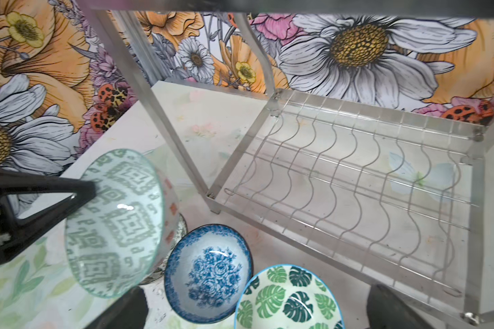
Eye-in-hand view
The remaining forward travel before the fingers are even with the rack seen at x=359, y=181 is 298mm.
The in-plane displacement between the gripper axis and the green-patterned bowl seen at x=289, y=323 amounts to 44mm to the right and 210mm down.
The green diamond-patterned bowl seen at x=119, y=231 is positioned to the gripper's left.
